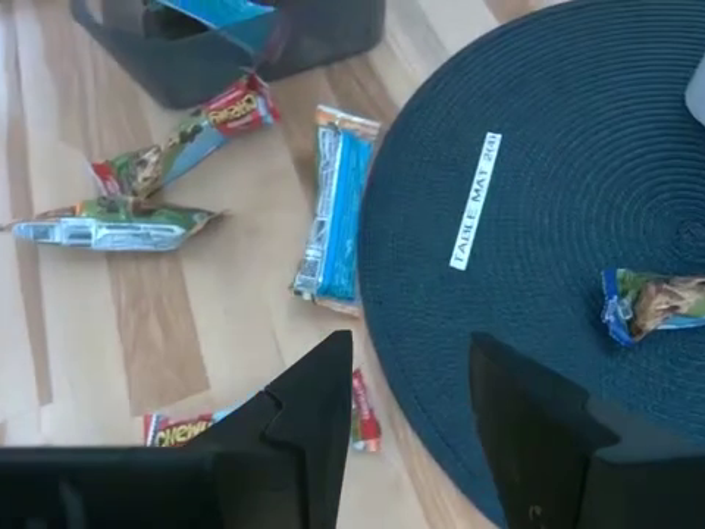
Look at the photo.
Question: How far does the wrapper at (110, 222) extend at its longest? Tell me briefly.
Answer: In the real world, the longest dimension of the wrapper at (110, 222) is about 12.0 centimetres.

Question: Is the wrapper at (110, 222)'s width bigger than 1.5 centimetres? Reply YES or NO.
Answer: YES

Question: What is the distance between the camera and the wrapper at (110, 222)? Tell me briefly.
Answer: The distance from the camera to the wrapper at (110, 222) is 29.4 centimetres.

